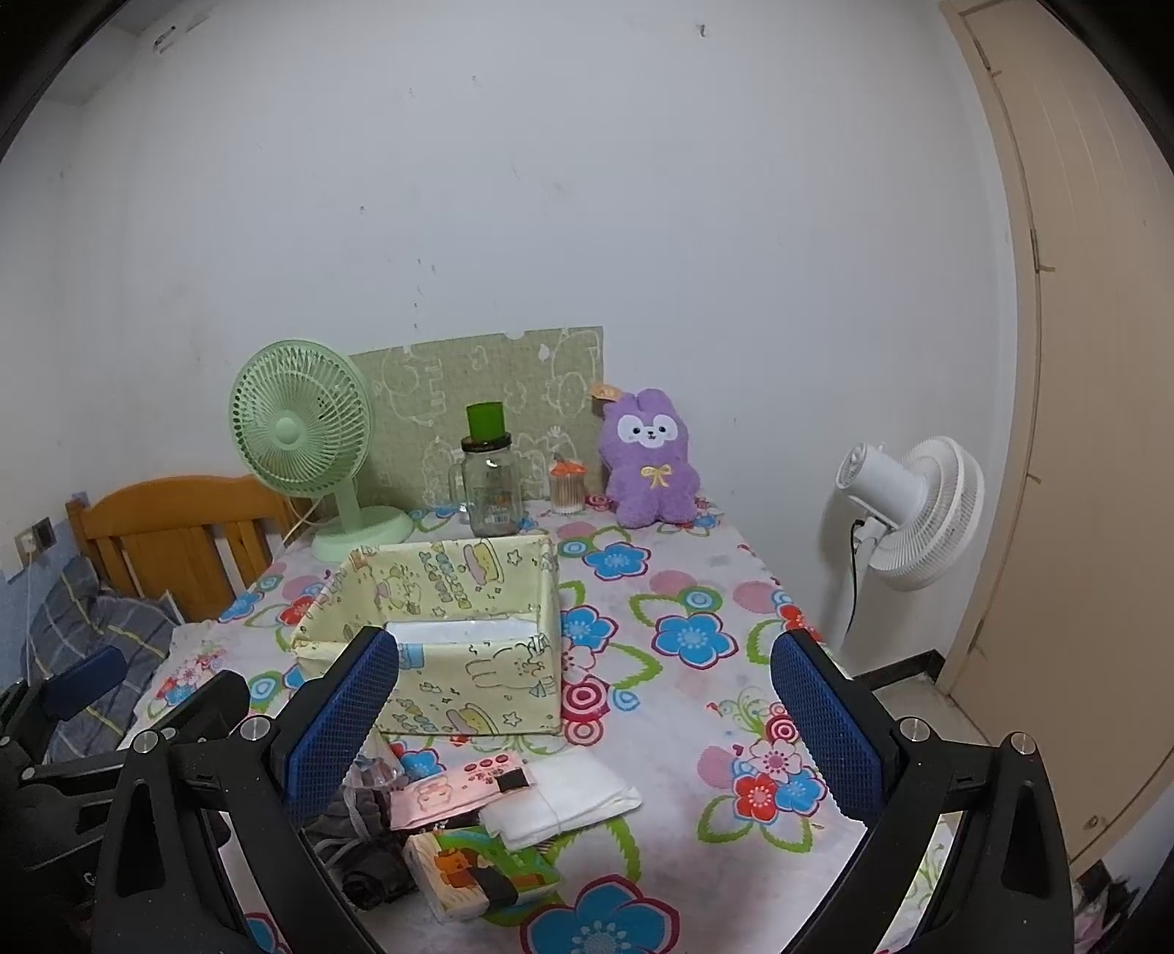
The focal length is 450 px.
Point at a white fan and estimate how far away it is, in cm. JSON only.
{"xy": [923, 501], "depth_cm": 60.8}
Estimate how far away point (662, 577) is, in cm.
51.3
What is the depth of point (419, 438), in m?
0.726
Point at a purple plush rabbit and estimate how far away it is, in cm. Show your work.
Pixel: (654, 481)
Edges: (607, 466), (687, 452)
Apparent span = √((687 − 607)² + (466 − 452)²) = 81 px
Actual span ≈ 12.0 cm
Distance = focal length × actual span ÷ apparent span = 450 × 12.0 ÷ 81 = 66.7 cm
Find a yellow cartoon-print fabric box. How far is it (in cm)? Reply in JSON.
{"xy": [475, 687], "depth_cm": 28.3}
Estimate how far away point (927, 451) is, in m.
0.640
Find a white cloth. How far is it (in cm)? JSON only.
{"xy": [572, 789], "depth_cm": 23.1}
